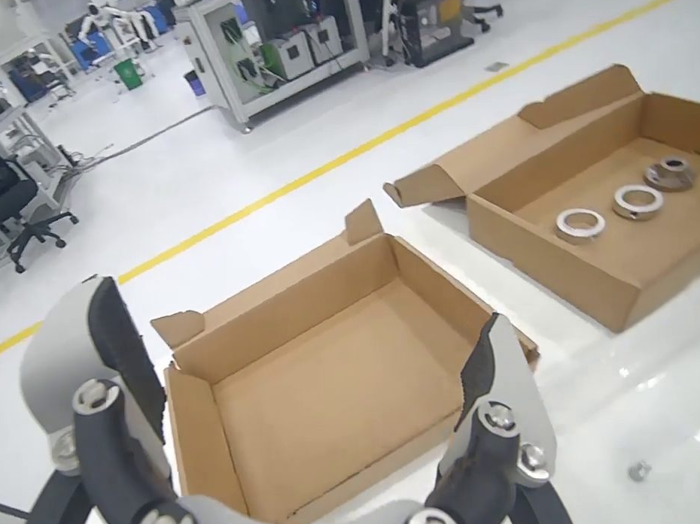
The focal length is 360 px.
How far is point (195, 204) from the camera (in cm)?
245.0
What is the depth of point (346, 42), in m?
3.03
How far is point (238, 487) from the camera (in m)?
0.35
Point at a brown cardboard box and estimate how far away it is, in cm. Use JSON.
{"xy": [315, 381], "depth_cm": 41.8}
